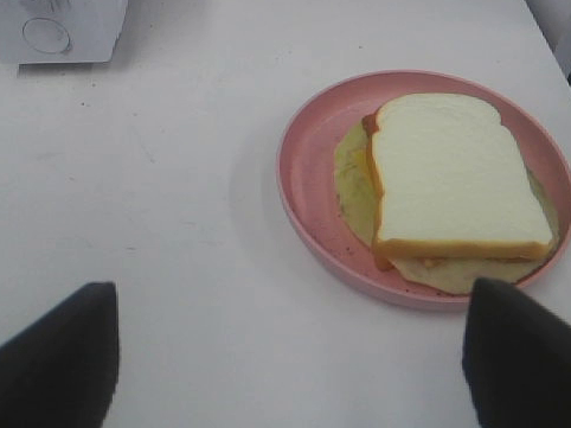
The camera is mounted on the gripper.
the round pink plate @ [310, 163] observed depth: 0.442 meters
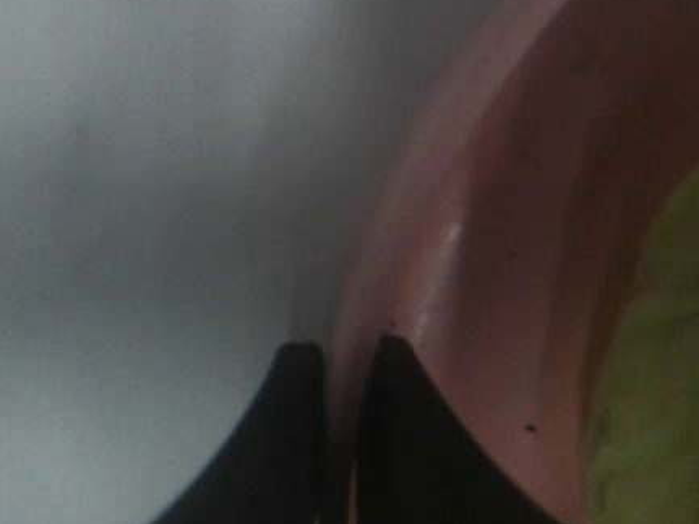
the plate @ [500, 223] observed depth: 0.116 meters
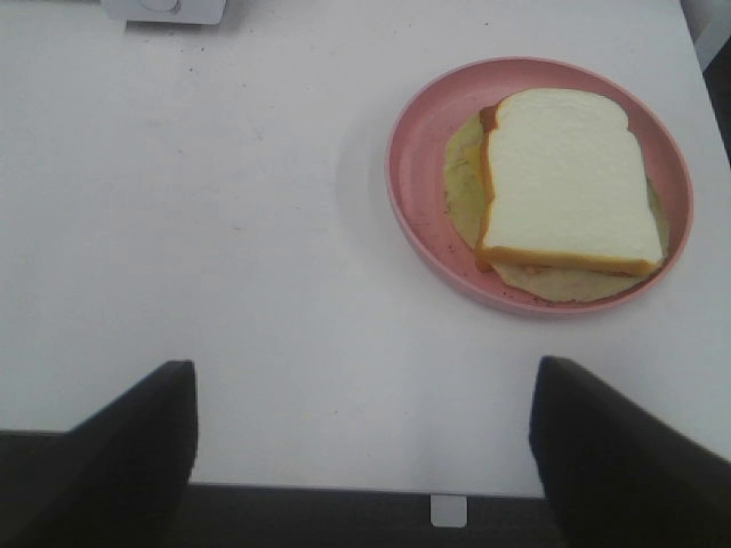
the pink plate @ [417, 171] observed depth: 0.411 meters
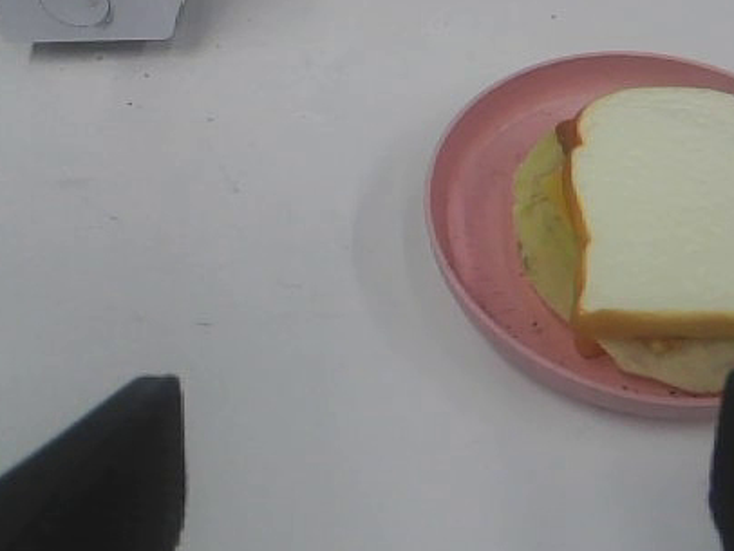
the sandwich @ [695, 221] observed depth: 0.369 meters
